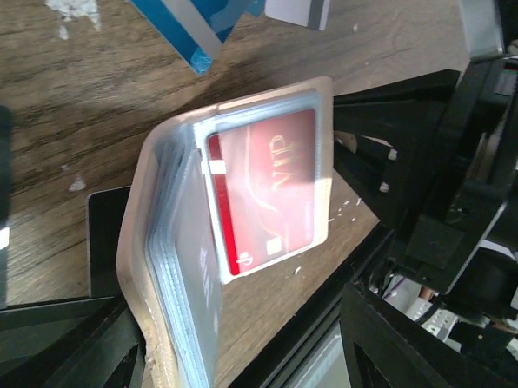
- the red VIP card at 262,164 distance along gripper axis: 2.9 inches
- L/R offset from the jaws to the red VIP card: 0.3 inches to the right
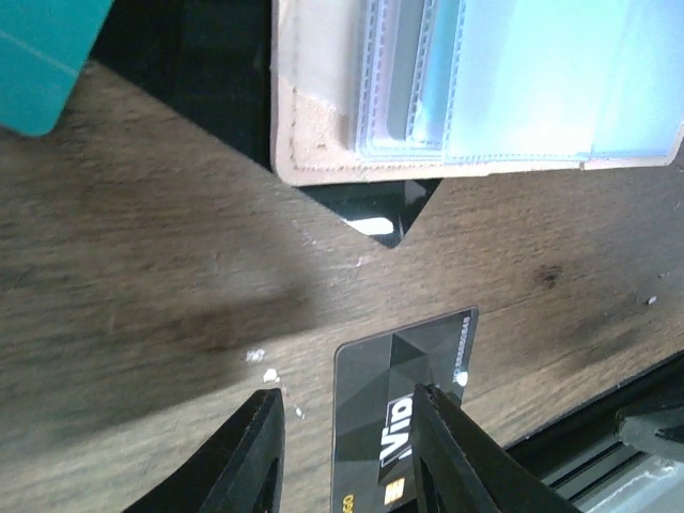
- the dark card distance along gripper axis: 1.2 inches
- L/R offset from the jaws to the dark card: 0.4 inches to the right
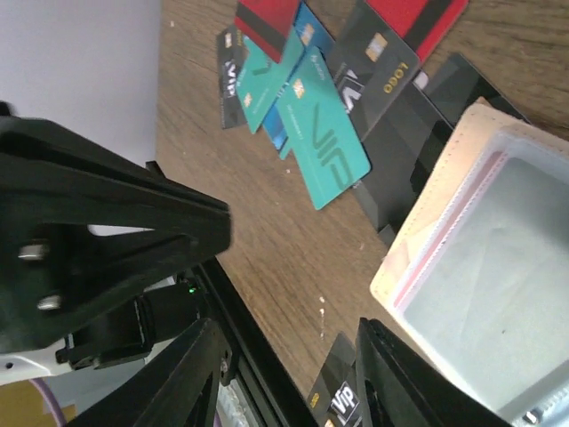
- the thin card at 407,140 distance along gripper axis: 3.6 inches
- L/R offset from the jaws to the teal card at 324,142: 0.9 inches to the right
